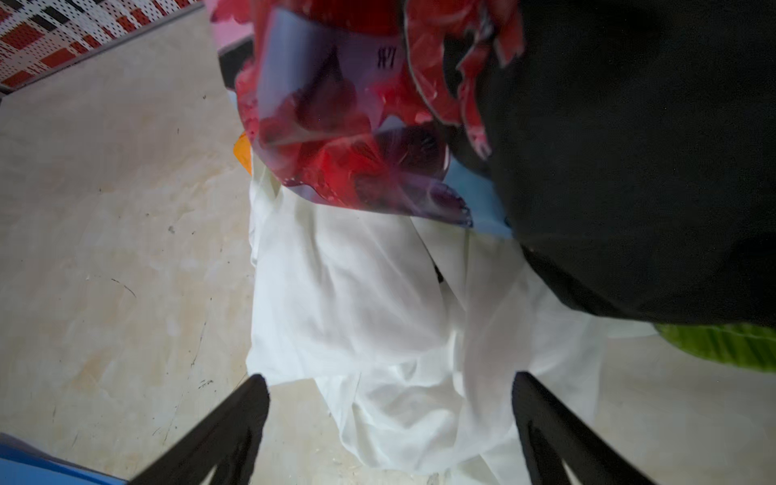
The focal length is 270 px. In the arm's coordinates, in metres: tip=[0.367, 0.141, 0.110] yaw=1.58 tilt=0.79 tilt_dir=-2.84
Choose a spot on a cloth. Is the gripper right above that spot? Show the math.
Cloth: pixel (413, 351)
Going straight down, the gripper lands at: (423, 363)
Gap right in the image ≈ -0.004 m
Gap up in the image ≈ 0.006 m
Image right, in the arm's axes = (cos(yaw), sin(yaw)) = (cos(1.58), sin(1.58)) = (-0.009, 1.000)
Image up, in the arm's axes = (-sin(yaw), cos(yaw)) = (-1.000, -0.009)
Move = gap right · image right + gap up · image up = -0.004 · (-0.009, 1.000) + 0.006 · (-1.000, -0.009) = (-0.006, -0.004) m
Goal = tip + move = (0.367, 0.141) + (-0.006, -0.004) = (0.361, 0.137) m
Distance to move = √((-0.006)² + (-0.004)²) = 0.007 m
Lined up (within 0.02 m)? 0.007 < 0.02, so yes
